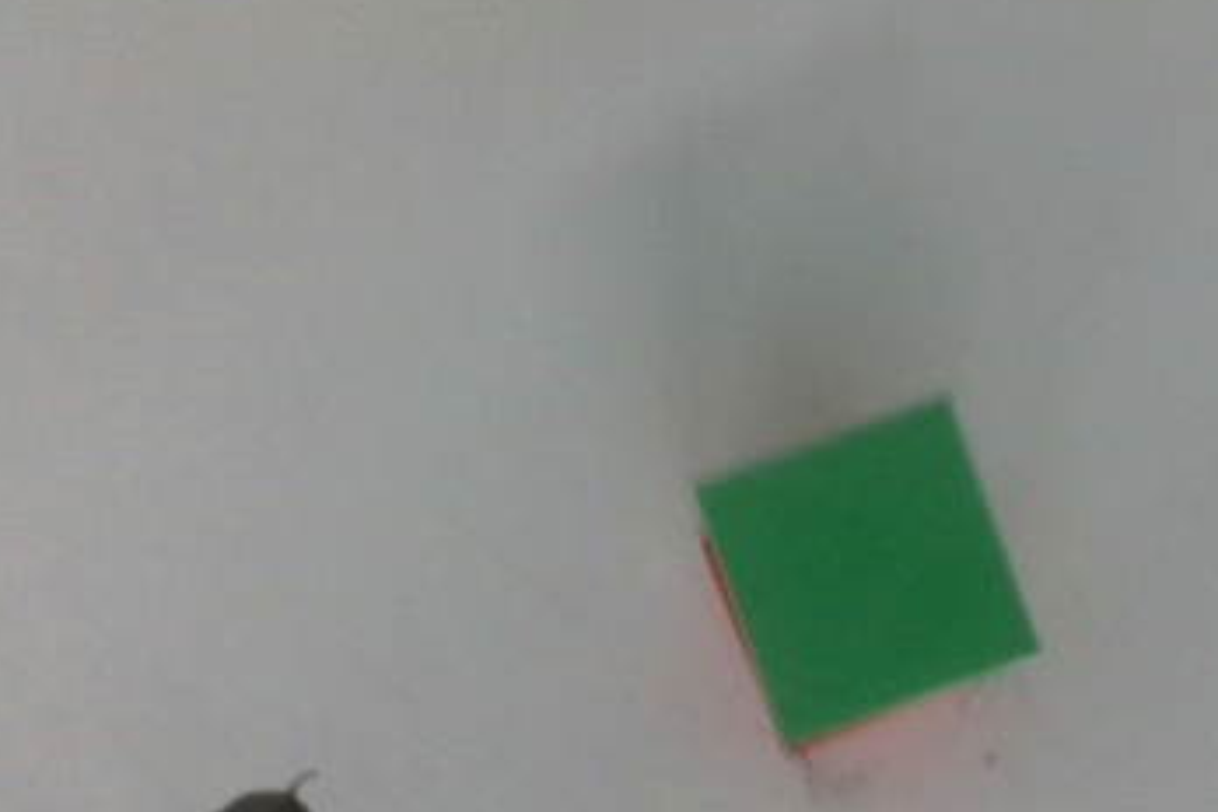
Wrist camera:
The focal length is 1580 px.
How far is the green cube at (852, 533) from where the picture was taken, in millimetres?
Depth: 280 mm.

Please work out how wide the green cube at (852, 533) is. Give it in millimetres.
Something like 47 mm.

